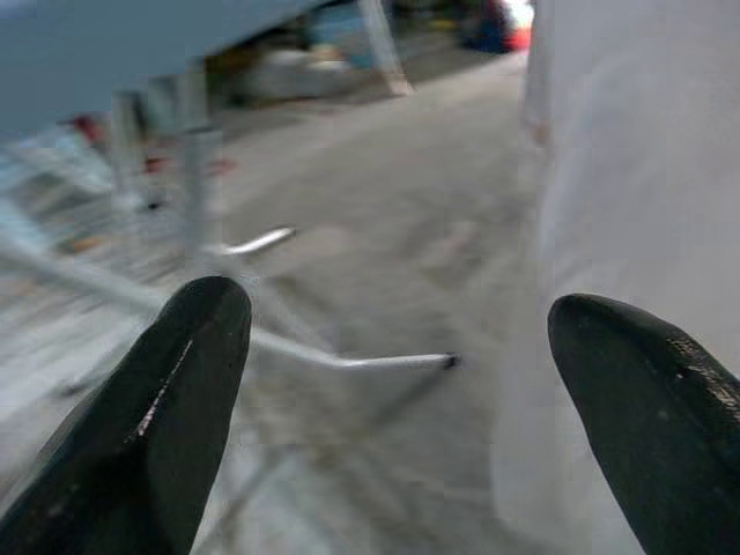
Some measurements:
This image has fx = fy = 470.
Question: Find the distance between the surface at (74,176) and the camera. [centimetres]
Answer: Roughly 82 cm from the viewpoint.

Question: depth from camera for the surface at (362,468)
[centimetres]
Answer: The camera is 77 cm from the surface at (362,468).

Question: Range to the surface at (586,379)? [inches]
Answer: About 4 in from the camera.

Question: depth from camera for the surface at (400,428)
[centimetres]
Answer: It's 80 cm away.

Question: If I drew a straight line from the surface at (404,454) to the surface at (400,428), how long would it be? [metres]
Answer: Roughly 0.04 m in a straight line.

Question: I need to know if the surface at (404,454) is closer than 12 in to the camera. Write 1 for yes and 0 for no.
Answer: 0

